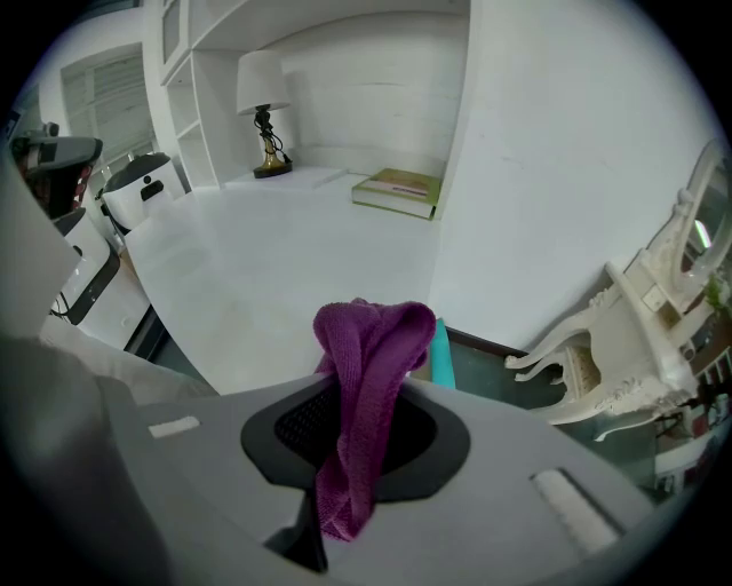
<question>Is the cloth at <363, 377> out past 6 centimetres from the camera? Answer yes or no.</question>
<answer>Yes</answer>
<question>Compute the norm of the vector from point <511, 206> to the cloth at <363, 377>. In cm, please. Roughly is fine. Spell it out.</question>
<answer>Sixty-one centimetres</answer>
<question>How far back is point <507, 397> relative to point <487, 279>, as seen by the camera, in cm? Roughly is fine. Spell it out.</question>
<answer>Nine centimetres</answer>
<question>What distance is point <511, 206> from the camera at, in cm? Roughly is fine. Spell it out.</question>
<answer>Forty centimetres</answer>
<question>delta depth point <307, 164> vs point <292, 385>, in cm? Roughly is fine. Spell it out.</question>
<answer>Forty-five centimetres</answer>
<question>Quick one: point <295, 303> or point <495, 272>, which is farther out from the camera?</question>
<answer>Point <495, 272></answer>
